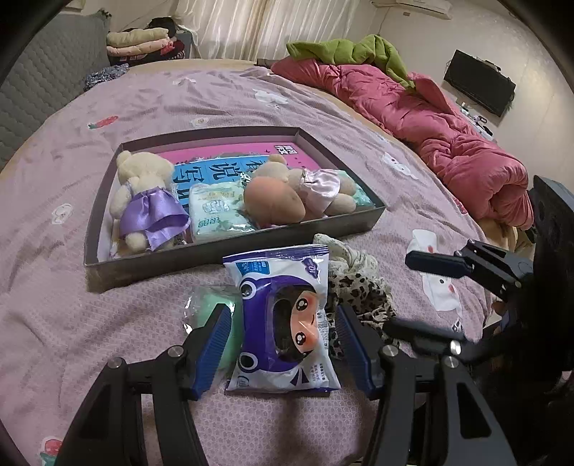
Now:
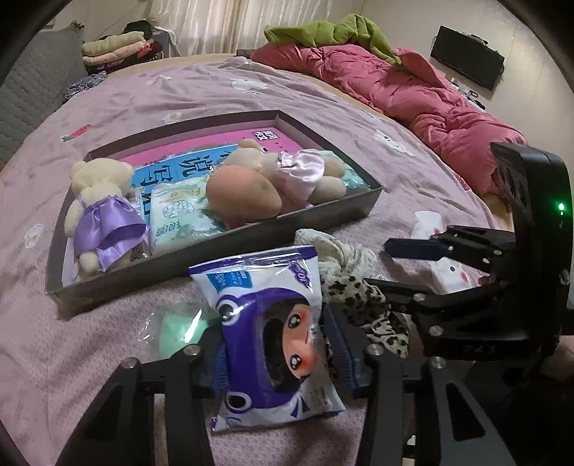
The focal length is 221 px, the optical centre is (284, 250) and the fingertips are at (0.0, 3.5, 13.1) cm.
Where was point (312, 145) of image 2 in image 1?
[329, 164]
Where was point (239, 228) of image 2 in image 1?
[269, 228]
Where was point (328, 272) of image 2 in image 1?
[338, 269]
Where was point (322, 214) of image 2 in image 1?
[335, 224]
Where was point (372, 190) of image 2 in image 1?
[377, 208]
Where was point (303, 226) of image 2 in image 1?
[320, 232]
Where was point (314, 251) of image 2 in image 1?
[325, 250]
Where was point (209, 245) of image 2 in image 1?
[244, 239]
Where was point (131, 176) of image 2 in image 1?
[172, 173]
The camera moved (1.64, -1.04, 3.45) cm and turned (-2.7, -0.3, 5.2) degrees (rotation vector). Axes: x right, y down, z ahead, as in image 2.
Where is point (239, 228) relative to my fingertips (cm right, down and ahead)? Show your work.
Match in image 1: (269, 228)
Lens distortion: small
Without the rotation = (269, 228) rotated by (2.7, 0.3, -5.2) degrees = (268, 219)
Shift in x = 268 − 239 = 29 px
Pixels from centre = 268 − 284 = -16 px
Depth = (focal length × move right − pixels from centre × move ahead) ÷ shift = (221 × 1.64 − (-16) × 3.45) ÷ 29 = (362.44 − (-55.2)) ÷ 29 = 417.64 ÷ 29 = 14.4 cm
Right of the camera = (x − centre x) × depth ÷ focal length = (239 − 284) × 14.4 ÷ 221 = -2.9 cm
Down from the camera = (y − centre y) × depth ÷ focal length = (228 − 250) × 14.4 ÷ 221 = -1.4 cm
From the fingertips = (right, down, depth) − fingertips = (-2.9, -1.4, 14.4) − (0.0, 3.5, 13.1) = (-2.9, -4.9, 1.3) cm
Between the fingers? no
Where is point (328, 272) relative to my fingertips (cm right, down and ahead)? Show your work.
Match in image 1: (338, 269)
Lens distortion: small
Without the rotation = (338, 269) rotated by (2.7, 0.3, -5.2) degrees = (340, 254)
Shift in y = 254 − 272 = -18 px
Pixels from centre = 254 − 250 = 4 px
Depth = (focal length × move down − pixels from centre × move ahead) ÷ shift = (221 × (-1.04) − 4 × 3.45) ÷ (-18) = (-229.84 − 13.8) ÷ (-18) = -243.64 ÷ (-18) = 13.5 cm
Right of the camera = (x − centre x) × depth ÷ focal length = (328 − 284) × 13.5 ÷ 221 = 2.7 cm
Down from the camera = (y − centre y) × depth ÷ focal length = (272 − 250) × 13.5 ÷ 221 = 1.3 cm
From the fingertips = (right, down, depth) − fingertips = (2.7, 1.3, 13.5) − (0.0, 3.5, 13.1) = (2.7, -2.2, 0.4) cm
Between the fingers? no
